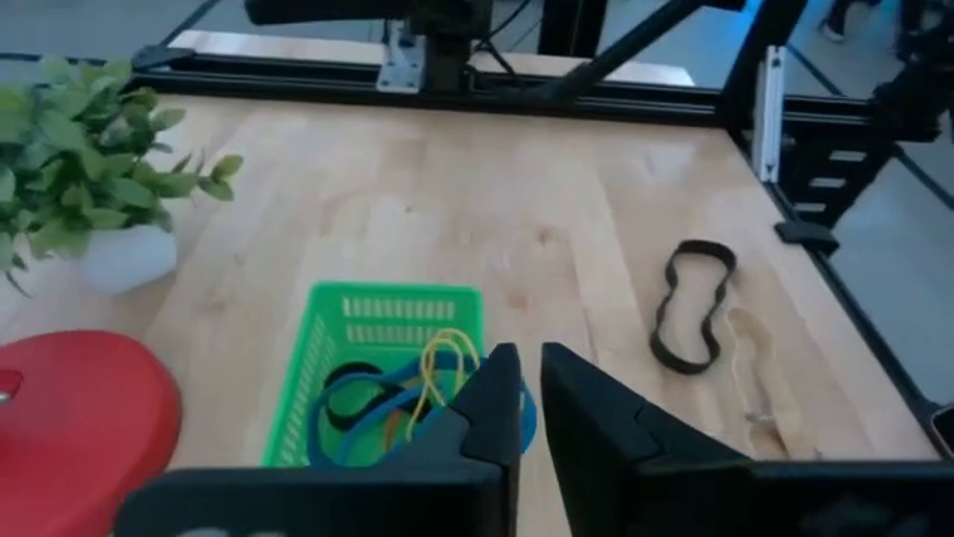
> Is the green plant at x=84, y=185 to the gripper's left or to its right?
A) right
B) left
B
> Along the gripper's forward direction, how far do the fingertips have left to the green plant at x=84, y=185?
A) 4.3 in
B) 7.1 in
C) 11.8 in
B
